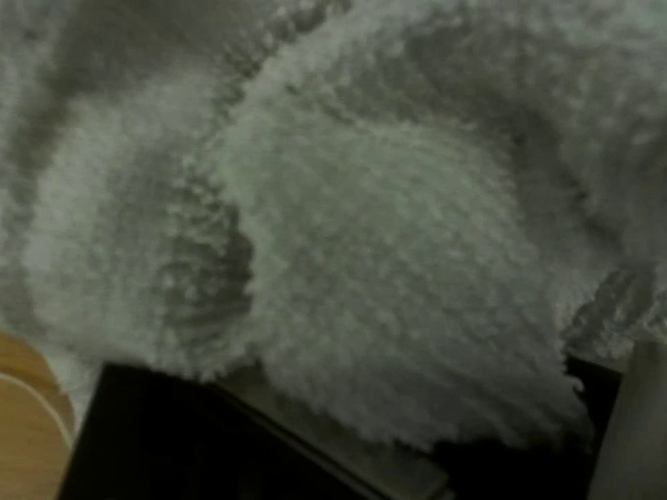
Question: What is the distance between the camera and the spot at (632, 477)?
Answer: 3.0 inches

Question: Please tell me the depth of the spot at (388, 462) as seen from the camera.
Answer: 3.1 inches

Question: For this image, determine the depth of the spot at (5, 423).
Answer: 4.9 inches

